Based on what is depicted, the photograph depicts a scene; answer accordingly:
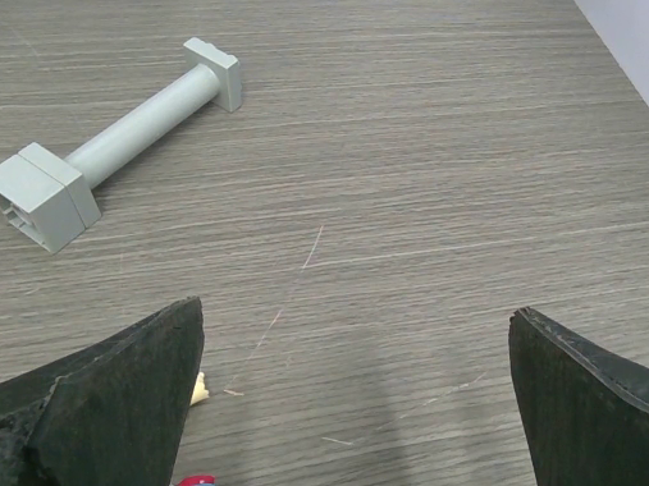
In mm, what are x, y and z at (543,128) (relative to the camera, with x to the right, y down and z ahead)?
(136, -71, 336)

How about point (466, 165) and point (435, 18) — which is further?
point (435, 18)

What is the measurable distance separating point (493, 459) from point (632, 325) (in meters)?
0.102

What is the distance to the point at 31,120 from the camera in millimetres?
313

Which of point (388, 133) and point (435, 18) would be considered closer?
point (388, 133)

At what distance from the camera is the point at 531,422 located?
0.415 ft

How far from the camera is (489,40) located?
15.21 inches

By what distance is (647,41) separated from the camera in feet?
1.307

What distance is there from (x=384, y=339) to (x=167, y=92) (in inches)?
6.70

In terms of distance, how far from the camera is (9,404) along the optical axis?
82 mm

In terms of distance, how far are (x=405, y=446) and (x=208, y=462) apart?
0.253ft

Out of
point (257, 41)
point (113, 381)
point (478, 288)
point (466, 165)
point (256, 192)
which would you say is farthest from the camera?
point (257, 41)

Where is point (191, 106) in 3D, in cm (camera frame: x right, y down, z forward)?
(-7.1, -7.3, 30.3)

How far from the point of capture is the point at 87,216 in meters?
0.269

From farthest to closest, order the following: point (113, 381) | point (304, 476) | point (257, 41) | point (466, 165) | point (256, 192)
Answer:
point (257, 41)
point (466, 165)
point (256, 192)
point (304, 476)
point (113, 381)

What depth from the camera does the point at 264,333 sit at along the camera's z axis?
24.6 cm

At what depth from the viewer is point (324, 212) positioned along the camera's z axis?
0.287m

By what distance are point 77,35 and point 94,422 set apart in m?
0.331

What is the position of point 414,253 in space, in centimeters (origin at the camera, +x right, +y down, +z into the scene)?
(4.5, 0.6, 27.5)

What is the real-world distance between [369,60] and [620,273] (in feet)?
0.666

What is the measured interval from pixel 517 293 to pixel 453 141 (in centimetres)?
10.5

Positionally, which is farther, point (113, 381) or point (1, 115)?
point (1, 115)

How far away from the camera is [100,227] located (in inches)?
10.81
